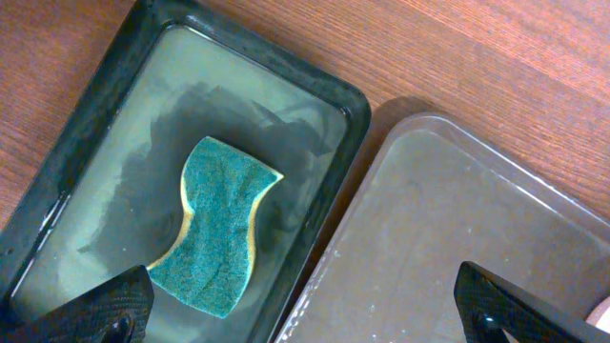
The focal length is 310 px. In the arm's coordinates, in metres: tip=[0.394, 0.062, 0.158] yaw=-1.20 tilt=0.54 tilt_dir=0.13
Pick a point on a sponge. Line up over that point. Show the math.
Sponge: pixel (202, 271)
Where the gripper would land: (276, 225)
Gap right in the image ≈ -0.053 m
Gap up in the image ≈ -0.028 m
Image right, in the arm's axes = (cos(yaw), sin(yaw)) = (cos(-1.20), sin(-1.20)) = (0.362, -0.932)
Image up, in the arm's axes = (-sin(yaw), cos(yaw)) = (0.932, 0.362)
Move = gap right · image right + gap up · image up = -0.053 · (0.362, -0.932) + (-0.028) · (0.932, 0.362) = (-0.045, 0.039) m
New position = tip + move = (0.394, 0.062) + (-0.045, 0.039) = (0.349, 0.101) m
Distance to move = √((-0.045)² + 0.039²) = 0.060 m
Lined up already (within 0.02 m)? 0.060 ≥ 0.02, so no
